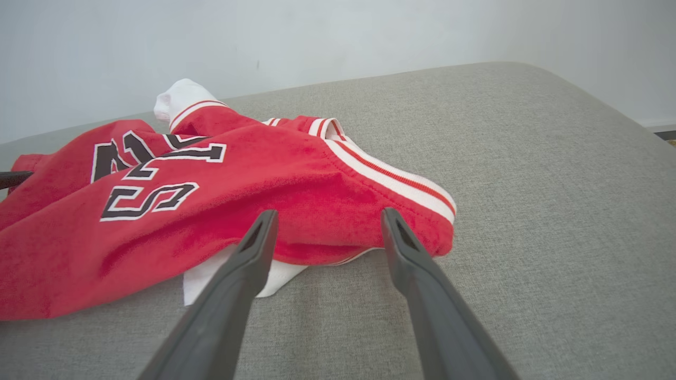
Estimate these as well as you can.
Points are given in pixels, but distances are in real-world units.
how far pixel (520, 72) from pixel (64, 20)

80.1 cm.

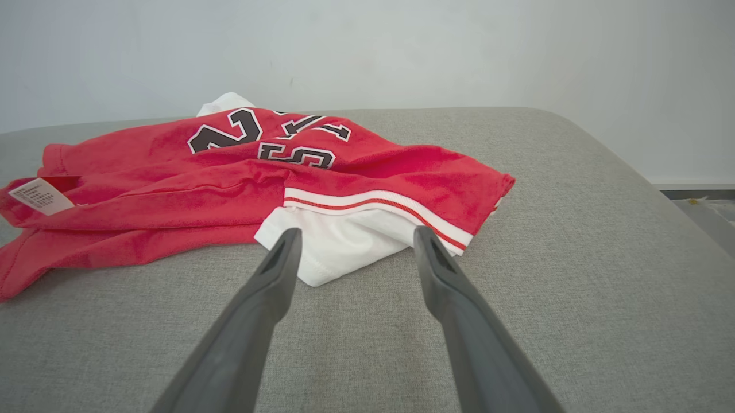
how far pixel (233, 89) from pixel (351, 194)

51.1 cm.

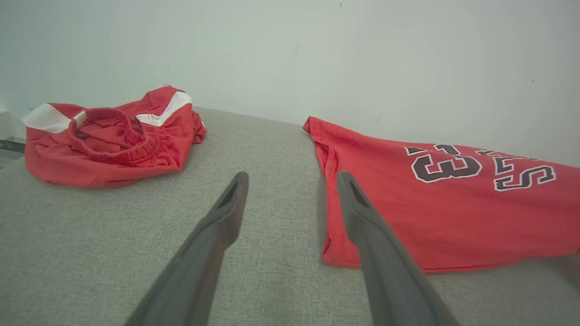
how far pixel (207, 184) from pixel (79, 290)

13.7 cm.

